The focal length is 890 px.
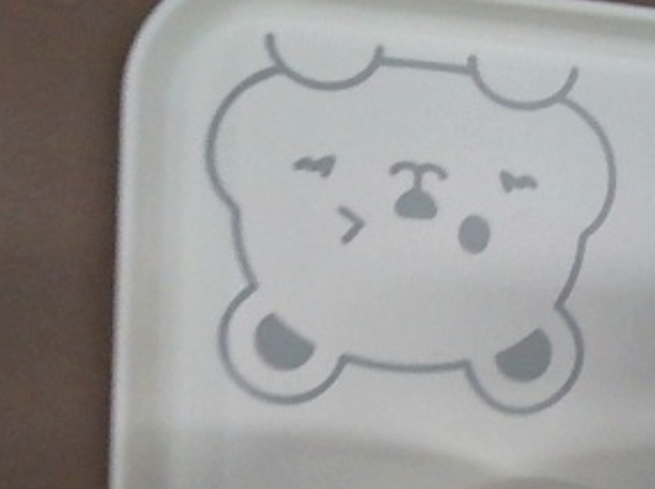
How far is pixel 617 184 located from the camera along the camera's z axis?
229 millimetres

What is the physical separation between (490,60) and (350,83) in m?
0.036

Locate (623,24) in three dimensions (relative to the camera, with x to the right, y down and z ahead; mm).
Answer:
(75, -55, 225)

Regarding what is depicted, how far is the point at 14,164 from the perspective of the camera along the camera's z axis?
228mm

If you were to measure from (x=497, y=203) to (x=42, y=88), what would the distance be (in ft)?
0.372

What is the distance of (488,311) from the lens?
0.746 feet

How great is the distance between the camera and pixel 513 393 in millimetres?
227

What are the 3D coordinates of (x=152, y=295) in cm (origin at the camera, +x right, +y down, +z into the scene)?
(-4.2, 1.3, 22.3)

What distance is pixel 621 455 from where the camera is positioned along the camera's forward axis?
227mm

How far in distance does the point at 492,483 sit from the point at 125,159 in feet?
0.395

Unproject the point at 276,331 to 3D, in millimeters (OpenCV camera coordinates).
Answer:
(-12, 22, 225)

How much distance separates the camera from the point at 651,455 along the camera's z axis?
22.7 cm

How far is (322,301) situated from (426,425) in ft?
0.136

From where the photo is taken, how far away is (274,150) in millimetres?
227

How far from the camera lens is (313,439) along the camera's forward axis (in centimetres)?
22.5

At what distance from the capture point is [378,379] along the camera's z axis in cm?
22.6

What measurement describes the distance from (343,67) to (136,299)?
2.98 inches

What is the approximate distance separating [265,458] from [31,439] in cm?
5.8
